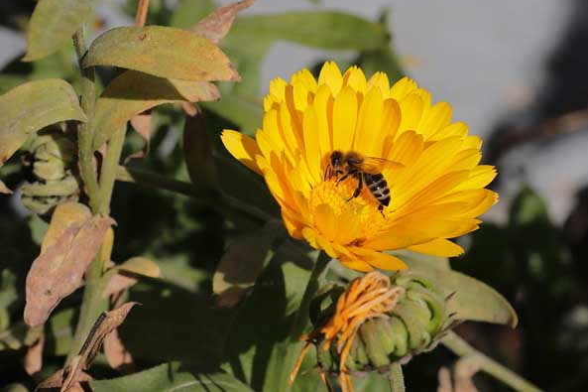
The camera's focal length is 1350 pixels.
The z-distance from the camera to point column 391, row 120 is 247 millimeters.
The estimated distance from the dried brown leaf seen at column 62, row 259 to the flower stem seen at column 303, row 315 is 46 millimeters.
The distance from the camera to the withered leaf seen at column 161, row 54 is 226 millimeters.
